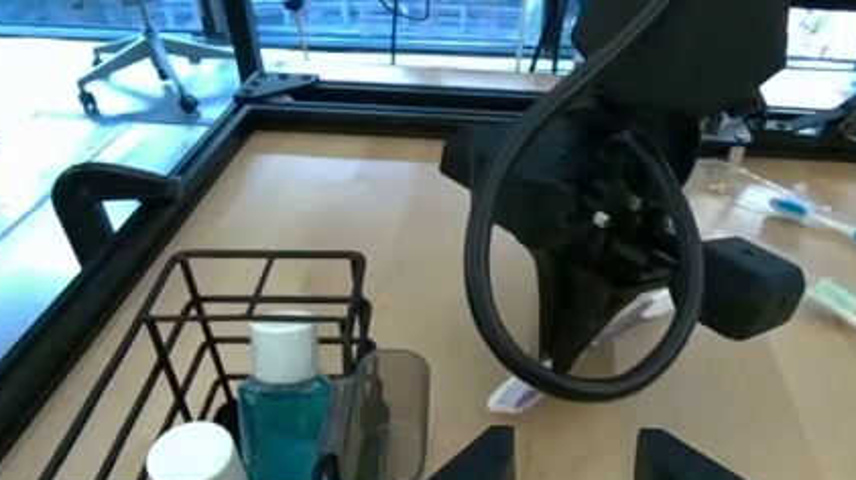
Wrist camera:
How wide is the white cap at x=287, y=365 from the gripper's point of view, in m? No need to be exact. 0.02 metres.
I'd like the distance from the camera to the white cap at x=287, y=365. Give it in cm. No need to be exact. 23 centimetres.
